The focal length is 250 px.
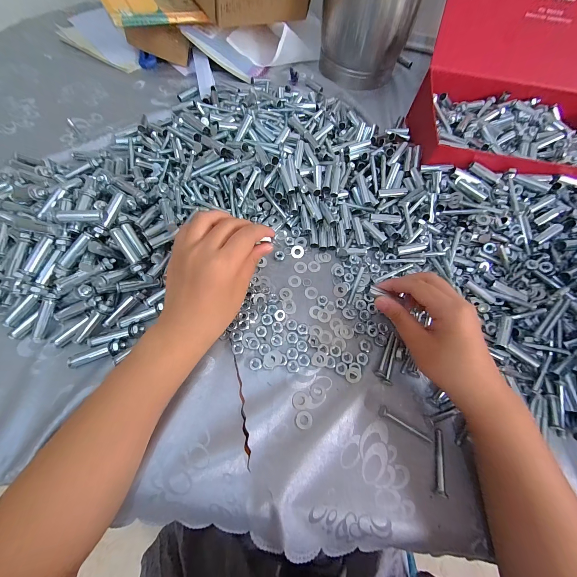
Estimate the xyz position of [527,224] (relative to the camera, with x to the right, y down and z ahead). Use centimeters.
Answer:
(30.1, -8.0, 31.8)

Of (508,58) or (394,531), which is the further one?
(508,58)

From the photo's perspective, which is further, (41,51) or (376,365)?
(41,51)

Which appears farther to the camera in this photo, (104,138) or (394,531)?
(104,138)

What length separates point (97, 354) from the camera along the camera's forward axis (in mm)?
264

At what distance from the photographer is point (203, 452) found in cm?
23.5

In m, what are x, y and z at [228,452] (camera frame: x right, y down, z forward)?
(-0.056, 0.153, 0.237)

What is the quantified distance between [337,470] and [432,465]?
0.09 meters

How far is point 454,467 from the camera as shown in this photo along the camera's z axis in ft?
0.82

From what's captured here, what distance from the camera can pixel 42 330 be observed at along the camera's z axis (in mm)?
268

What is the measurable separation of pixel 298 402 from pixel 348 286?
14.5 cm

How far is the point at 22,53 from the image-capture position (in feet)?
1.55

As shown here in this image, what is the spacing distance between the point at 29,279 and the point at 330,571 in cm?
47.2

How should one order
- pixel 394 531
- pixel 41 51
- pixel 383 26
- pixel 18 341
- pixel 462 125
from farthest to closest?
1. pixel 41 51
2. pixel 383 26
3. pixel 462 125
4. pixel 18 341
5. pixel 394 531

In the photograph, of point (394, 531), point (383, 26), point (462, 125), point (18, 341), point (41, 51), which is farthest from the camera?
point (41, 51)

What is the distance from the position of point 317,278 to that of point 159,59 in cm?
53.6

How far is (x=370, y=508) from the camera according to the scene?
0.23m

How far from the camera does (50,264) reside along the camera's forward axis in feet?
0.85

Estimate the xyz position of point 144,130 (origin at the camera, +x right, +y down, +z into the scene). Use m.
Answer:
(-0.220, -0.242, 0.387)

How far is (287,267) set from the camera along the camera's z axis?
1.069ft

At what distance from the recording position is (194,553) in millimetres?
317

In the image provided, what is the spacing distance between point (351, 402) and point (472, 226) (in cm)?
26.7

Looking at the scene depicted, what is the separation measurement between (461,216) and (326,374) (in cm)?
27.0
